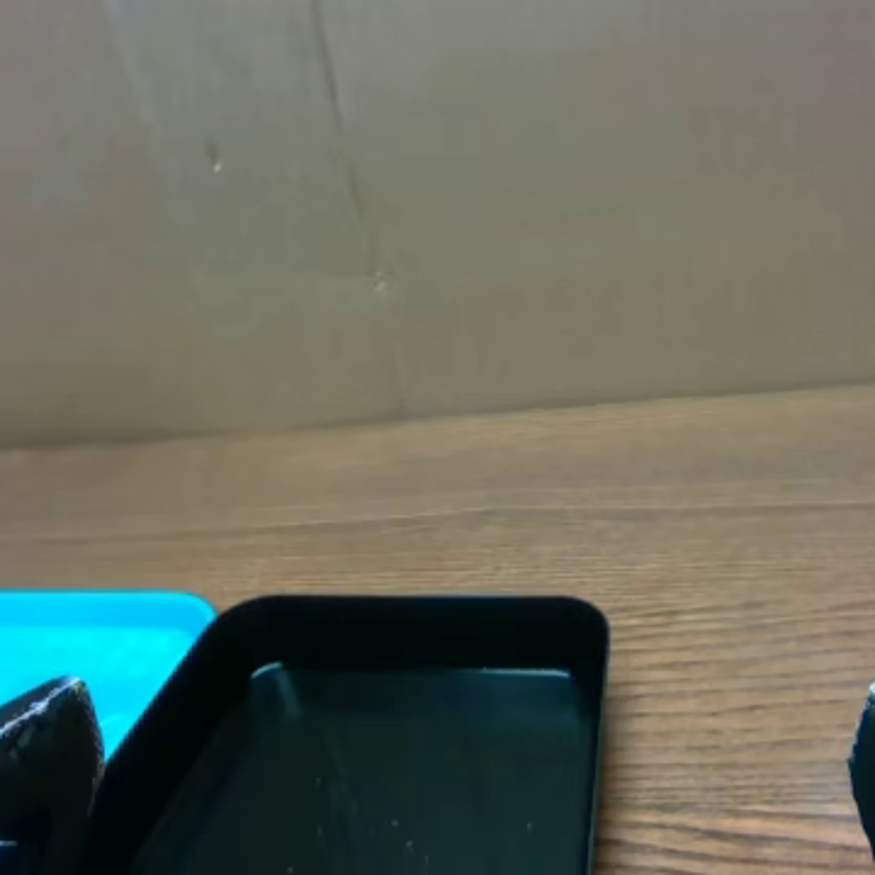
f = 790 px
The axial distance from the jaws to the wet black tray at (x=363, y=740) is 7 in.
Relative to the gripper, the wet black tray is on the left.
